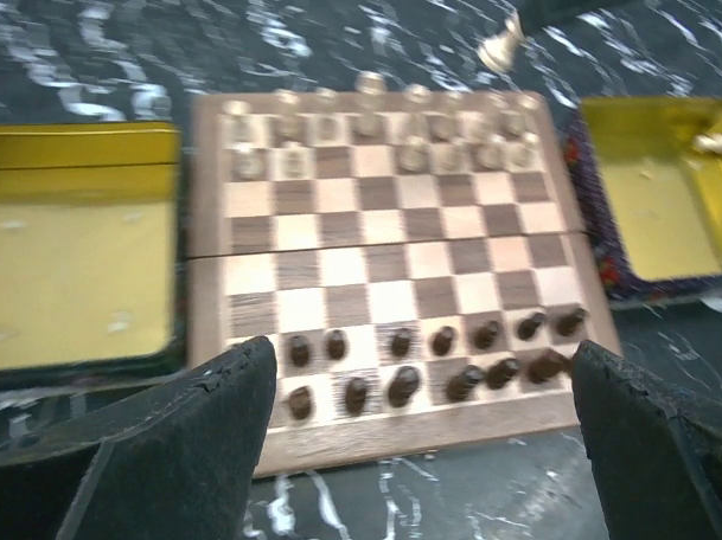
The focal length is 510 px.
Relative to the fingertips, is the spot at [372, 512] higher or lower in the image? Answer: lower
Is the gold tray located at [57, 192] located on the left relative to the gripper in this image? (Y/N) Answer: Y
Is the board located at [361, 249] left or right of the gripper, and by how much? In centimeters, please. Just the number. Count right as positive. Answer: -4.7
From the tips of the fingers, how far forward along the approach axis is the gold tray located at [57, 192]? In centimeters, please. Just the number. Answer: 20.6
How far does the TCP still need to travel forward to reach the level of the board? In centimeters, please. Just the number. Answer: 17.2
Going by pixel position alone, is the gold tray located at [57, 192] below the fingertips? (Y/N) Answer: N
